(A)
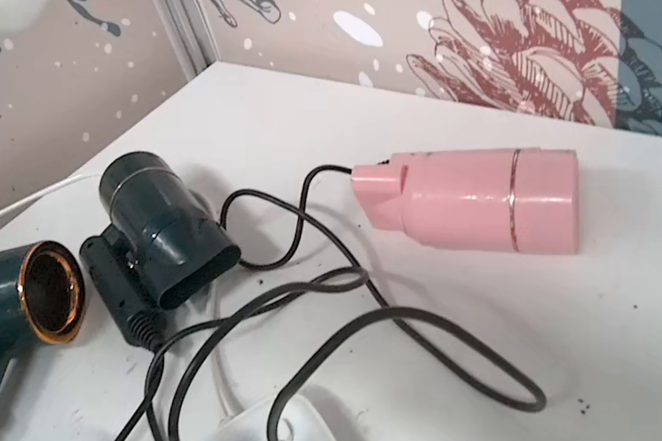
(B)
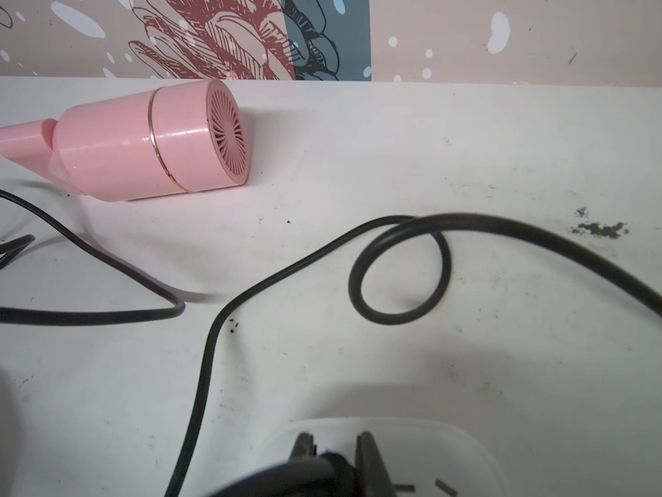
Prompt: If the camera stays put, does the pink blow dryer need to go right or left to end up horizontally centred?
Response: right

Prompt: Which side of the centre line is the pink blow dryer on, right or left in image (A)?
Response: right

